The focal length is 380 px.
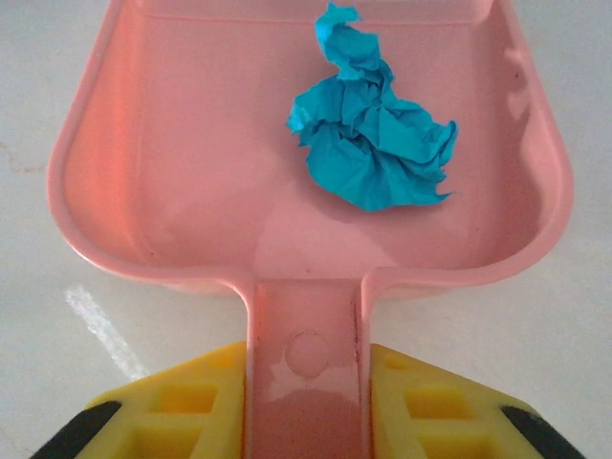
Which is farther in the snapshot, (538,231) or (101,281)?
(101,281)

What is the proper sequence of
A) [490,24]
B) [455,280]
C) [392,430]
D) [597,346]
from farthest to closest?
1. [490,24]
2. [597,346]
3. [455,280]
4. [392,430]

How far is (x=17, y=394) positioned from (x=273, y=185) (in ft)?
0.348

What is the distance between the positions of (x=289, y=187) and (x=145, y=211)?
49mm

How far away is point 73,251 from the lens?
129 millimetres

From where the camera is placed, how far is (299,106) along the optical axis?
12.4cm

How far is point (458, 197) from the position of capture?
0.132 m

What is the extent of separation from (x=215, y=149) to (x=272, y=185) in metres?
0.024

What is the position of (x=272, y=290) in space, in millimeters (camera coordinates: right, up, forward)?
(-7, -13, 83)

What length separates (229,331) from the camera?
0.404ft

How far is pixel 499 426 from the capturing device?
0.204 feet

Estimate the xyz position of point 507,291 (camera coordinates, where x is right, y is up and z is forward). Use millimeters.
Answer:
(69, -21, 127)

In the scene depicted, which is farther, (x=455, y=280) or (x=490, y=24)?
(x=490, y=24)

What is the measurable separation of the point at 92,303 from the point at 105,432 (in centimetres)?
7.5

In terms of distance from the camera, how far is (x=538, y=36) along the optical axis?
0.150 m

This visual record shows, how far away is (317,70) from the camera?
14.5 centimetres

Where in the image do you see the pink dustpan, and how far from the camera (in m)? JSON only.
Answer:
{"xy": [172, 172], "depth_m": 0.131}

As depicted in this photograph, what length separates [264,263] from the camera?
0.406 feet
